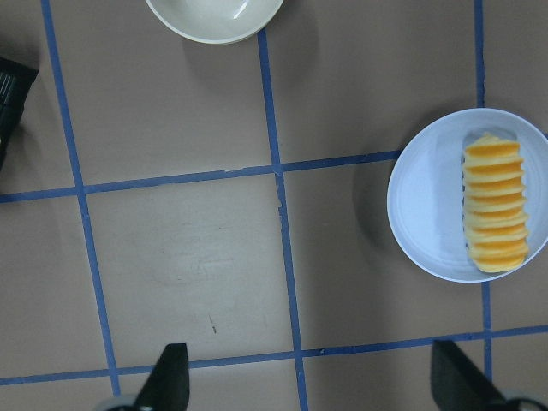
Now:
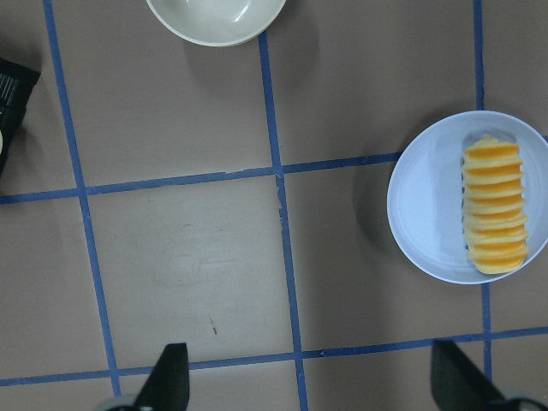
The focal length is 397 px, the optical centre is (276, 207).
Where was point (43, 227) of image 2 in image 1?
[41, 226]
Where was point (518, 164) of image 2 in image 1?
[519, 162]
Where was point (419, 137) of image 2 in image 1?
[419, 135]
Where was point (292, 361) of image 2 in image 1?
[292, 360]
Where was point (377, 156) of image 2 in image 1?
[376, 154]
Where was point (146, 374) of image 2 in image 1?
[146, 373]
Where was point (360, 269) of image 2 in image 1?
[360, 267]
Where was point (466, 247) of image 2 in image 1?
[466, 245]
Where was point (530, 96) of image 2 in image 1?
[531, 93]
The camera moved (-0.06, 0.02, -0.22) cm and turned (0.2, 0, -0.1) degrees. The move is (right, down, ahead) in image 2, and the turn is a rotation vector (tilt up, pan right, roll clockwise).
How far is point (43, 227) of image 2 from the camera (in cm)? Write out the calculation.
In image 1: (41, 226)
Lens distortion: small
With the camera's turn undone = (41, 226) rotated by (-0.2, 0, 0.1) degrees = (41, 227)
Shift in x = 41 - 43 = -2 px, too small to triangulate
Estimated depth ~ 48.8 cm
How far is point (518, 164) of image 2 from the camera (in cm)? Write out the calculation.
In image 1: (519, 162)
Lens distortion: small
With the camera's turn undone = (519, 162) rotated by (-0.2, 0, 0.1) degrees = (519, 164)
Shift in x = 519 - 518 = 1 px, too small to triangulate
Estimated depth ~ 43.5 cm
